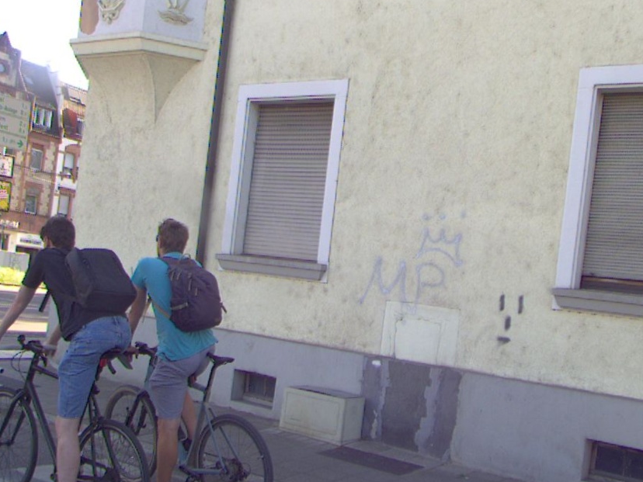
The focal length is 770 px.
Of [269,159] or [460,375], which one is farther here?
[269,159]

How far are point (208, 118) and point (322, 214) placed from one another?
2.11 meters

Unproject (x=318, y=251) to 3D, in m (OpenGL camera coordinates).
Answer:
(-0.02, -0.11, -8.42)

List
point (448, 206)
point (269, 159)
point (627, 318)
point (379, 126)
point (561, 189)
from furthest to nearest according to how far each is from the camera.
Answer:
point (269, 159)
point (379, 126)
point (448, 206)
point (561, 189)
point (627, 318)

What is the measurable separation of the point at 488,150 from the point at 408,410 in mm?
2501

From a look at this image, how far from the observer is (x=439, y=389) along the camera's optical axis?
7175mm

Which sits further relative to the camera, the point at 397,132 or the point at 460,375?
the point at 397,132

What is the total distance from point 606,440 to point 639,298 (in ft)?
3.90

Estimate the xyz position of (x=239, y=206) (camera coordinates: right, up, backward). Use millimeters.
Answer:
(-930, 370, -9024)

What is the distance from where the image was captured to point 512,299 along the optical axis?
22.8 ft

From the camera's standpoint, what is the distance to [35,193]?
67263mm

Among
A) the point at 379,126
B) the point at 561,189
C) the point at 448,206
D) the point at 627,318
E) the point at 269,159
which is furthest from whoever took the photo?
the point at 269,159

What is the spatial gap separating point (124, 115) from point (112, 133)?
33cm

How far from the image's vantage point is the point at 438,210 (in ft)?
24.6

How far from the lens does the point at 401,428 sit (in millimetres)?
7319

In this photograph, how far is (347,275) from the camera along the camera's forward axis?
8.00 meters

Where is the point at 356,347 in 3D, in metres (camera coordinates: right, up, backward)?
(0.37, -1.06, -7.84)

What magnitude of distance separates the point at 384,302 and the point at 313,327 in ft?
2.98

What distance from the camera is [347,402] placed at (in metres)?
7.30

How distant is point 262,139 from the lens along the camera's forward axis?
9.09m

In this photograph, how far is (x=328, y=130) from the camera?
857 centimetres

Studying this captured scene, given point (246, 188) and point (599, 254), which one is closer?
point (599, 254)

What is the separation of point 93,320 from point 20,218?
66.2 meters
